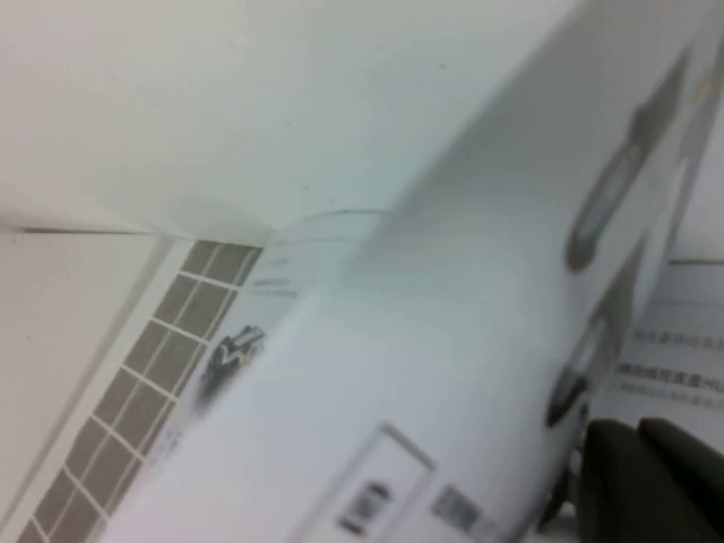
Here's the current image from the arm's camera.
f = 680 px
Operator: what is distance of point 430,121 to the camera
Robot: Approx. 209 mm.
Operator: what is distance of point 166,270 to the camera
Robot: Approx. 507 mm.
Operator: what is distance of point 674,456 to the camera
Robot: Approx. 100 mm.
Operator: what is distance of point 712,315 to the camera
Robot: Approx. 202 mm.
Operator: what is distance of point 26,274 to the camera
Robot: Approx. 720 mm.
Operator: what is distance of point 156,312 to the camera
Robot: Approx. 482 mm.
